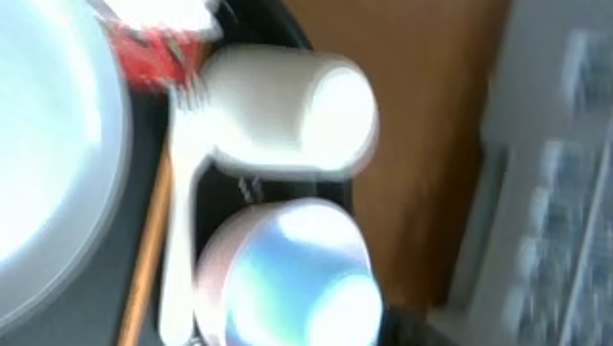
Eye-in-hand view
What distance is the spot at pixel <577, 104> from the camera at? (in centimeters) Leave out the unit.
56.9
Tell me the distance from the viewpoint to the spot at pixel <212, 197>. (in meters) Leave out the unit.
0.379
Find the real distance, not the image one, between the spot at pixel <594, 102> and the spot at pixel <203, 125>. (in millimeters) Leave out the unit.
361
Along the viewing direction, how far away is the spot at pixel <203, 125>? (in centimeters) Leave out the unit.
35.9
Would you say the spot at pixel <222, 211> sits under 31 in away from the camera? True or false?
true
